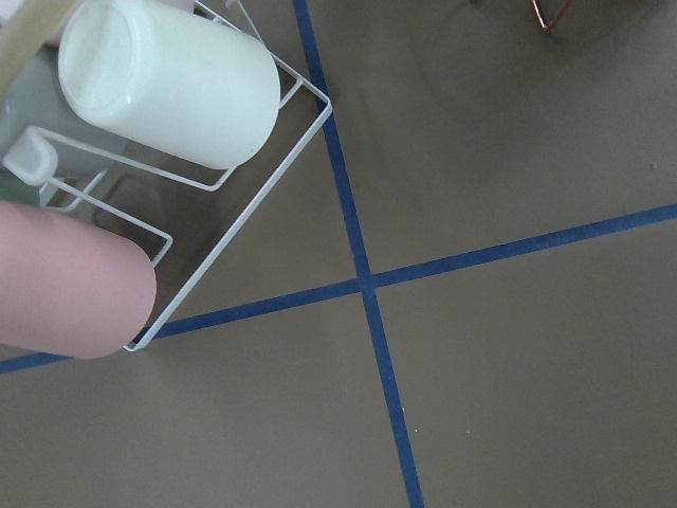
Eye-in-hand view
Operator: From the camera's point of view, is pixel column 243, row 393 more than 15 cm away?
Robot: yep
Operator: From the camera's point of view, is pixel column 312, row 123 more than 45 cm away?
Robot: nope
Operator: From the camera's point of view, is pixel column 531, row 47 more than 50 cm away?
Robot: nope
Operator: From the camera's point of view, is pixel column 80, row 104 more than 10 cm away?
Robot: yep
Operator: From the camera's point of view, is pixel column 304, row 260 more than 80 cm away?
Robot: nope
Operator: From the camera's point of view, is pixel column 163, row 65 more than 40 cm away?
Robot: nope
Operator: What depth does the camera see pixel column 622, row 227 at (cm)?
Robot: 33.0 cm
